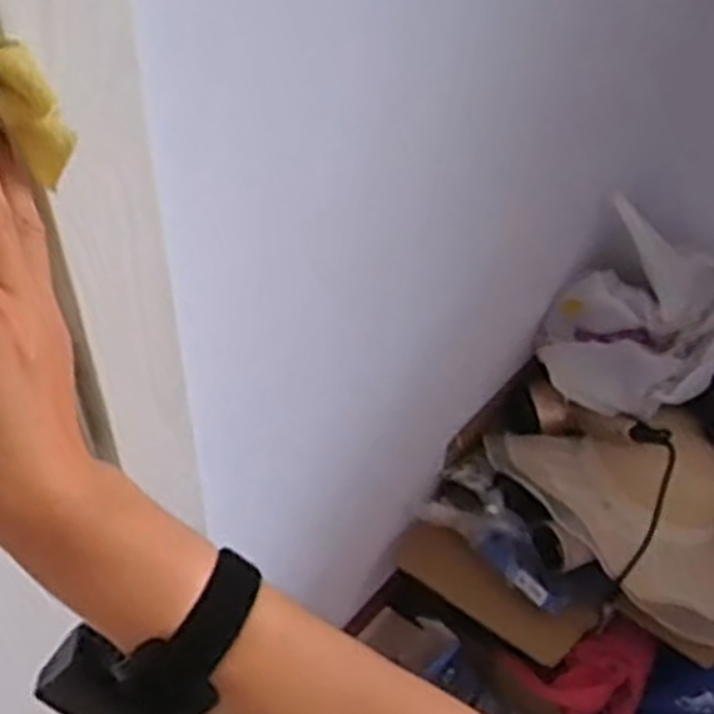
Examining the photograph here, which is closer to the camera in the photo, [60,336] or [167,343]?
[60,336]

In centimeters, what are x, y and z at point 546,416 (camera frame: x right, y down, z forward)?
(24.9, 7.9, 127.1)

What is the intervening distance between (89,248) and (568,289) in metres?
0.894

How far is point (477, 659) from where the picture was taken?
1328 millimetres

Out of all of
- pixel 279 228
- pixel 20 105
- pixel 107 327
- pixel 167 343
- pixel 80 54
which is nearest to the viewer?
pixel 20 105

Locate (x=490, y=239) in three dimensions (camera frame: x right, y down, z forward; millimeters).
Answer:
(170, -150, 1242)

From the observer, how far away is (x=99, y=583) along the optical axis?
0.351m

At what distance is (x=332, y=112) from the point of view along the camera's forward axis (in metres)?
1.220

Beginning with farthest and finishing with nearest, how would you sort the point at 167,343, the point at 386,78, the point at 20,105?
1. the point at 386,78
2. the point at 167,343
3. the point at 20,105

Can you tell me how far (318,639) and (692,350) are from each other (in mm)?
975

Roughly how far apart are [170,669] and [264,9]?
963mm

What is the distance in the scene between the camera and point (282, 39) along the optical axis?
46.73 inches

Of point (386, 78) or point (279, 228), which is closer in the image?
point (386, 78)

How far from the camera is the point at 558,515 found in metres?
1.133

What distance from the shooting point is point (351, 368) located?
131.7 centimetres

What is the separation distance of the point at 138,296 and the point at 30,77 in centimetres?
17.0

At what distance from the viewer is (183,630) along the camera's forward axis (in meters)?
0.357

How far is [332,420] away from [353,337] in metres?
0.120

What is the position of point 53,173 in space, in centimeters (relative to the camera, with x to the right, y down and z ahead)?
(-11.8, -7.1, 36.4)

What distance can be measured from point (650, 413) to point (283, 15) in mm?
654

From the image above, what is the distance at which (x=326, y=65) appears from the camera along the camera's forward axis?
1.183 meters

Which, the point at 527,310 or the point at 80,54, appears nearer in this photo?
the point at 80,54

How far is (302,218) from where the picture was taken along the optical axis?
1287 millimetres
